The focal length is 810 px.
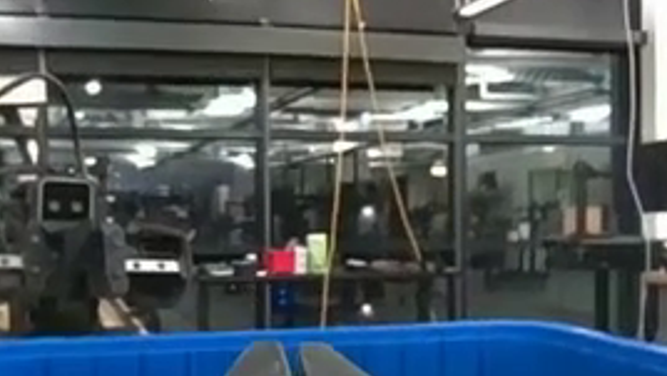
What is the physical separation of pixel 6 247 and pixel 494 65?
5.606 metres

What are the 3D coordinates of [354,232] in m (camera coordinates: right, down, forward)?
(0.125, 0.306, 5.531)

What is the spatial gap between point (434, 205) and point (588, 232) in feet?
3.969

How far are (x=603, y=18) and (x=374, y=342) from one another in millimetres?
5919

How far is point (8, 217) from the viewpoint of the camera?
602 millimetres

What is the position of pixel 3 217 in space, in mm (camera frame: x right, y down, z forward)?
(-256, 23, 603)

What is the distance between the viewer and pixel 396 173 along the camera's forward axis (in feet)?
18.603

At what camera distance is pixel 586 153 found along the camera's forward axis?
19.500ft

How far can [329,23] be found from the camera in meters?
5.794

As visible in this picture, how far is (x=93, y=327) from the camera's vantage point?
0.588 metres

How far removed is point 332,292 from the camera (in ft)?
16.814

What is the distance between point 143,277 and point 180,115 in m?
5.002

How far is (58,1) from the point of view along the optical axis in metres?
5.480

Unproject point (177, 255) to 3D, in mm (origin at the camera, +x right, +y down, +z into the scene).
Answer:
(-126, 54, 643)

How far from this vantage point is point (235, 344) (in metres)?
0.567

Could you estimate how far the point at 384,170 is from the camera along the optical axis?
5651 millimetres
